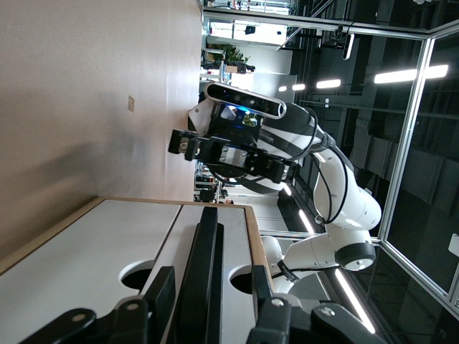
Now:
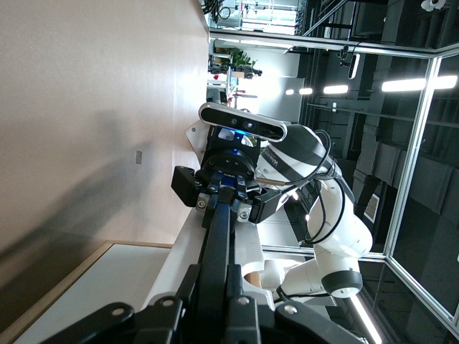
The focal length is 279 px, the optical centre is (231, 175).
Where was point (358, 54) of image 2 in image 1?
[352, 34]
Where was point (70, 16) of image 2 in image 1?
out of view
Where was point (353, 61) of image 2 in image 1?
[347, 42]
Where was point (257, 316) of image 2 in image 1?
on the gripper
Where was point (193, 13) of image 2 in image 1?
out of view
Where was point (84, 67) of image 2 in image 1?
out of view
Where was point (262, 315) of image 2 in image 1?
on the gripper
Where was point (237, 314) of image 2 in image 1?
on the gripper
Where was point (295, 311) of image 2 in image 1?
on the gripper
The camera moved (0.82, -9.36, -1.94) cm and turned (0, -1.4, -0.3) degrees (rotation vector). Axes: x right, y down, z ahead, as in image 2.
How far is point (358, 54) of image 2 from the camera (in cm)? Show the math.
Match in image 1: (352, 34)
Lens distortion: small
Without the rotation = (352, 34) rotated by (0, 1.4, 0.3) degrees = (361, 33)
Shift in y = 33 - 54 = -21 px
Pixels from centre = 33 - 175 = -142 px
Depth = (focal length * move down - pixels from centre * move ahead) / shift = (279 * (-9.36) - (-142) * (-1.94)) / (-21) = (-2611.44 - 275.48) / (-21) = -2886.92 / (-21) = 137.5 cm
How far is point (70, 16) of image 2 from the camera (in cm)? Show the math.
Match in image 1: out of view, so can't triangulate
Depth: about 26.3 cm
